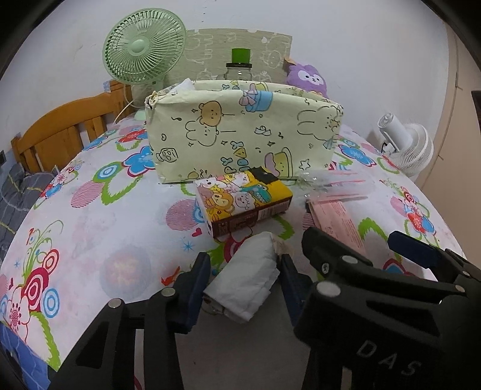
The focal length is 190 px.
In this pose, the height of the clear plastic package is 2.8 cm.
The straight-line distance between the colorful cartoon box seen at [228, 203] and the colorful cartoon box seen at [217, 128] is 7.1 cm.
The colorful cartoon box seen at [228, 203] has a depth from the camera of 13.9 cm.
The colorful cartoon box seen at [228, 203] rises 2.5 cm from the tabletop.
